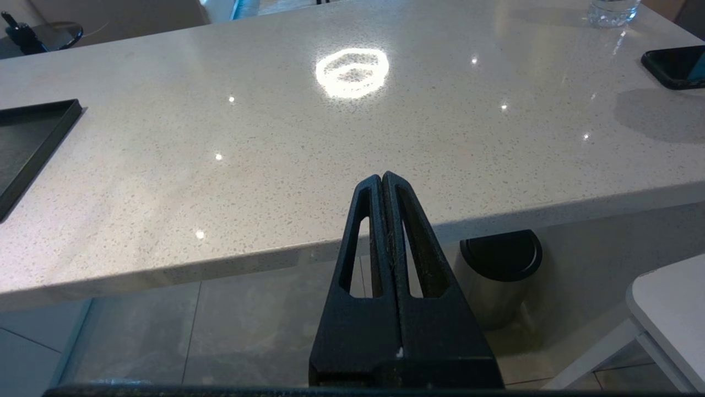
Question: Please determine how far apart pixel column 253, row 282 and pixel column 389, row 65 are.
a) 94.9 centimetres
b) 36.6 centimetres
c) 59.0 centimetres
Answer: a) 94.9 centimetres

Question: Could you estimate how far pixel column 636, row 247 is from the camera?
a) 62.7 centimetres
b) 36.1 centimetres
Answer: a) 62.7 centimetres

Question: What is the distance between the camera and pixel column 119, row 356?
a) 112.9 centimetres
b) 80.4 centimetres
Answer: a) 112.9 centimetres

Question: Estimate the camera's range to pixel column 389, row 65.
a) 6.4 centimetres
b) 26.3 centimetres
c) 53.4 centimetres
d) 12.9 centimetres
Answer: c) 53.4 centimetres

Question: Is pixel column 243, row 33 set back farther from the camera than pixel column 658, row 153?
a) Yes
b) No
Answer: a) Yes

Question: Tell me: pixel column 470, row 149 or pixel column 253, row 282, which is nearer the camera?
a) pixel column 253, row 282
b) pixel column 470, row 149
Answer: b) pixel column 470, row 149

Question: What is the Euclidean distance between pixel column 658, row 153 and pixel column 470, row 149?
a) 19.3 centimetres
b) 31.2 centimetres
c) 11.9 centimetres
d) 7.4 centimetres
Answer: a) 19.3 centimetres

